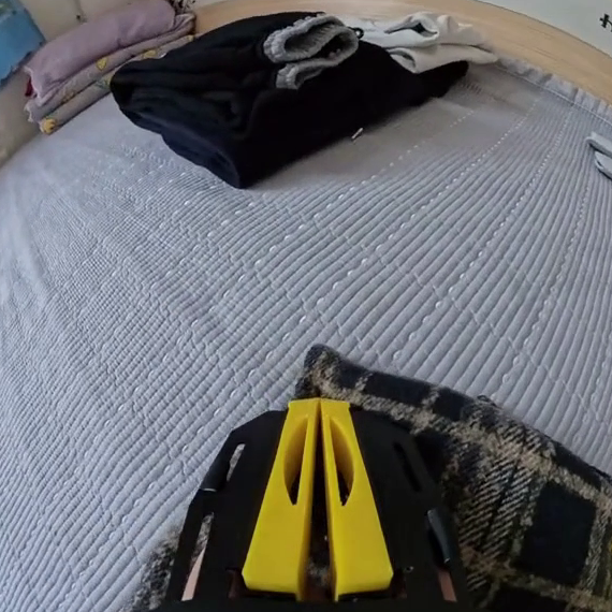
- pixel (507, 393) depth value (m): 0.121
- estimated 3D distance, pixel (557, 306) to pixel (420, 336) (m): 0.093
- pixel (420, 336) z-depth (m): 0.145
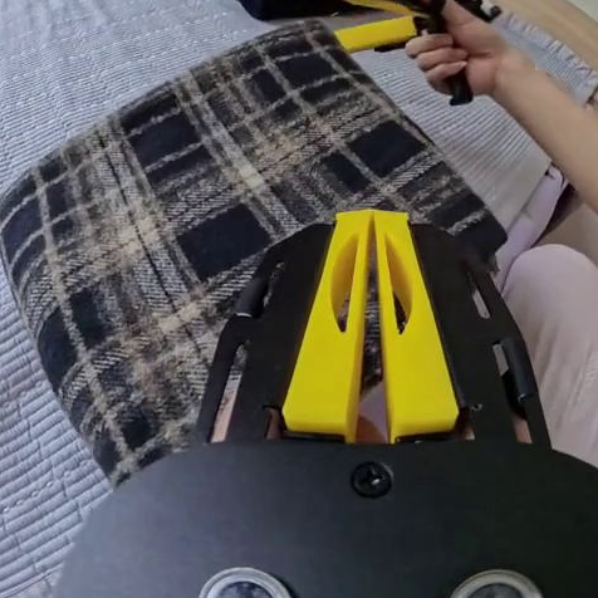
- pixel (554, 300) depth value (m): 0.326
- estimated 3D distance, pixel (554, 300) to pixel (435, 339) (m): 0.349
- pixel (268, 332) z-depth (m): 0.086
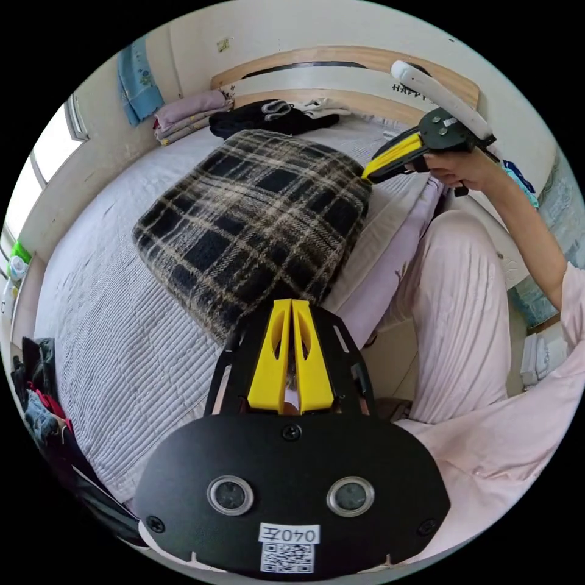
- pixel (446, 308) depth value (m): 0.216
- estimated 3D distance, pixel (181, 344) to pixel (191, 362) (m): 0.030
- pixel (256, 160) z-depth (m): 0.233
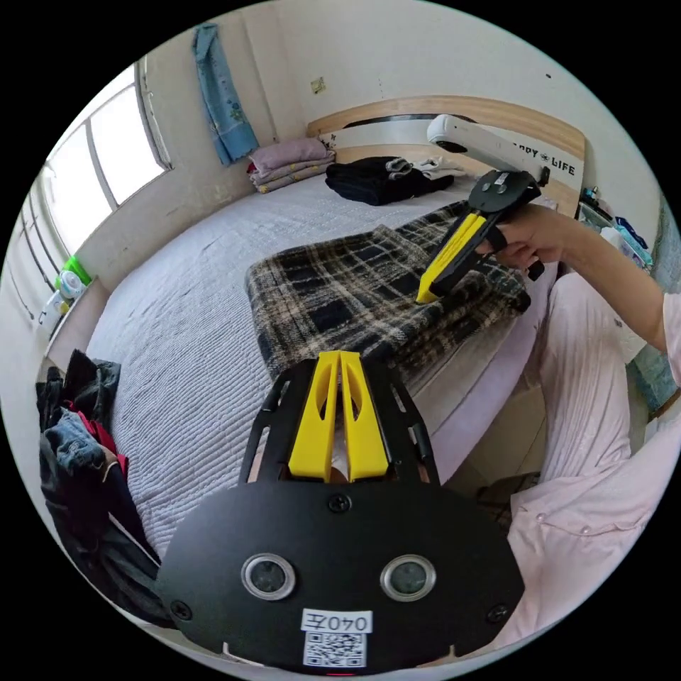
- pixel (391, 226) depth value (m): 0.518
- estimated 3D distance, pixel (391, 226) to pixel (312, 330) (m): 0.458
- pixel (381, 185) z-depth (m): 0.605
